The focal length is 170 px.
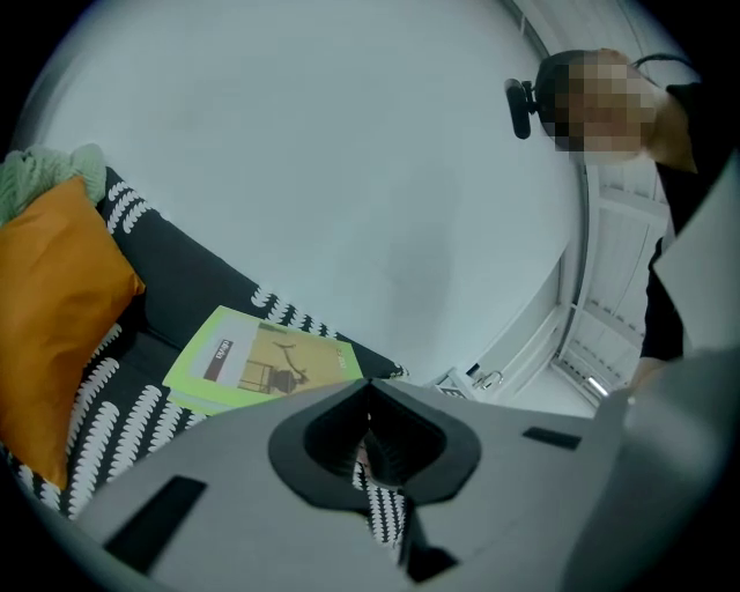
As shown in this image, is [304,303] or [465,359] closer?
[304,303]

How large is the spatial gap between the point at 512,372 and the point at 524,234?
2.190 meters

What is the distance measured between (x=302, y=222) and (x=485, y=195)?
0.692 m

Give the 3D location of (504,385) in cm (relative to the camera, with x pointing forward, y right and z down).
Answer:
(195.0, 189.3, 127.8)

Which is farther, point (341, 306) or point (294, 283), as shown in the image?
point (341, 306)

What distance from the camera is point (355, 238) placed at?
510 mm

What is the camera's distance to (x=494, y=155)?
505 mm

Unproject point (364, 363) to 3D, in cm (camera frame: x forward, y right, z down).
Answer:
(66.7, -2.4, 27.2)

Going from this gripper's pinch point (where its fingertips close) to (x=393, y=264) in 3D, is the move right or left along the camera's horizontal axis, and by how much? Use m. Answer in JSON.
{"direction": "right", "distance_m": 0.070}

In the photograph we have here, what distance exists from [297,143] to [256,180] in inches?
5.68

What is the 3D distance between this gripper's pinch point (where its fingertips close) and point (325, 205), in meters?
0.469

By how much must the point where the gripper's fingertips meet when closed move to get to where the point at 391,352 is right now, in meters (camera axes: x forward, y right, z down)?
(0.660, 0.086, 0.205)

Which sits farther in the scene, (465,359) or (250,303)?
(465,359)

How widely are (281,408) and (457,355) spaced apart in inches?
44.54

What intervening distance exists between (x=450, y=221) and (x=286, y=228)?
550 millimetres

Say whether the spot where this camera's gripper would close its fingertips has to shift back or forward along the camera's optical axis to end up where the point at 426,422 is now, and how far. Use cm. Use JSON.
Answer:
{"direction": "back", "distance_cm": 4.9}

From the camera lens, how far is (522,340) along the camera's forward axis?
1.817 metres

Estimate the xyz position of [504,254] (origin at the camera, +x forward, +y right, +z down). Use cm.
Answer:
(74.9, 68.0, -20.7)

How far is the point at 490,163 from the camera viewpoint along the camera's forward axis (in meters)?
0.518

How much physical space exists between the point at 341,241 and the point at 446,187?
40.8 centimetres

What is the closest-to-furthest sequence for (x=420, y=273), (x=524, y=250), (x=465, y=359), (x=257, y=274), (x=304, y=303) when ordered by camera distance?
(x=257, y=274) < (x=304, y=303) < (x=420, y=273) < (x=524, y=250) < (x=465, y=359)

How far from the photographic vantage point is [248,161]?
1.066ft

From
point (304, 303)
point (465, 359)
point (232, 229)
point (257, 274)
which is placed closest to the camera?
point (232, 229)

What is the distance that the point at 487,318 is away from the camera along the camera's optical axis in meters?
0.924

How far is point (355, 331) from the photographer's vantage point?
25.83 inches

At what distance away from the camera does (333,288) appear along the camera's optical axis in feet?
1.822

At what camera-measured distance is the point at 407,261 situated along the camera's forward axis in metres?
0.598
